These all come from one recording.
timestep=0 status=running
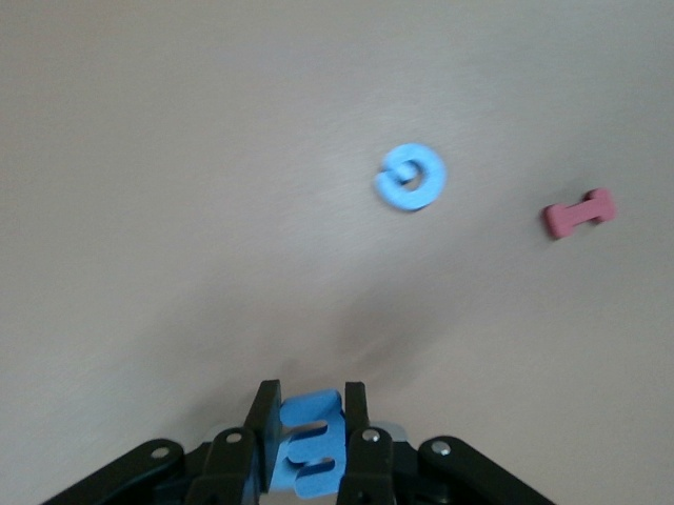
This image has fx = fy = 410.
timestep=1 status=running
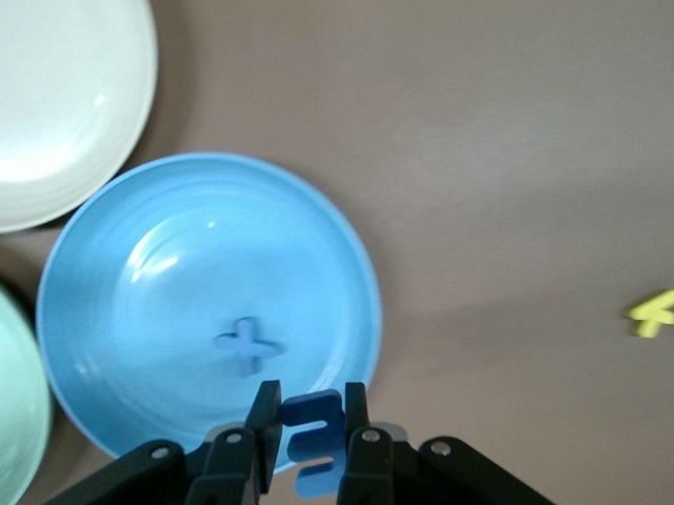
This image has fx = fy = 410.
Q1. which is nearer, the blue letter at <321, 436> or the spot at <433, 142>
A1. the blue letter at <321, 436>

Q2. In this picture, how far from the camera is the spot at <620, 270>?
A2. about 27.5cm

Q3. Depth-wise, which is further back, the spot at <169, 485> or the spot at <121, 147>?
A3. the spot at <121, 147>

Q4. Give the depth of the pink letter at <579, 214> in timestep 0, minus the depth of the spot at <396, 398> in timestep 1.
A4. -7.4cm

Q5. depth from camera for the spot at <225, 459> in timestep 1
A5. about 10.6cm

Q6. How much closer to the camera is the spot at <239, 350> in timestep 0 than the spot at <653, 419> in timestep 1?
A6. 8.1cm

